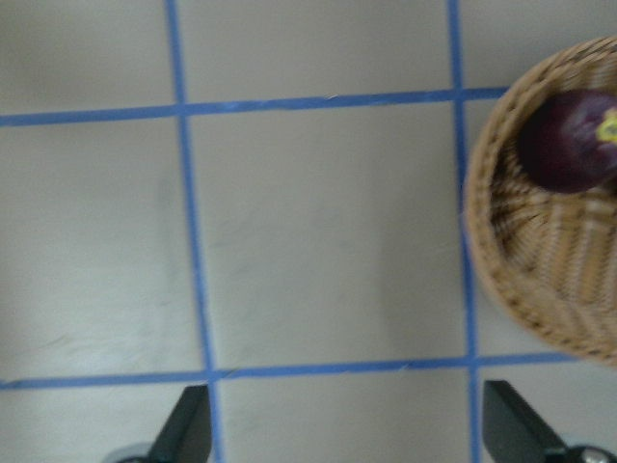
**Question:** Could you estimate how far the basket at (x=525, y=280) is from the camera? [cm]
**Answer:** 37.7 centimeters

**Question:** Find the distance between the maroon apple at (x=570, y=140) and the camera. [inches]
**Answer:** 13.0 inches

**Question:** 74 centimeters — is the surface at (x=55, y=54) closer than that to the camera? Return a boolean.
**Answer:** True

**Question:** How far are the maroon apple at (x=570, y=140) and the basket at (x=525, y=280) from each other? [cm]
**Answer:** 11.9 centimeters

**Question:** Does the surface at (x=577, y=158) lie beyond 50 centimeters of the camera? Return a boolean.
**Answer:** False

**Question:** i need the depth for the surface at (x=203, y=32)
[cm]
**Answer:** 37.3 centimeters

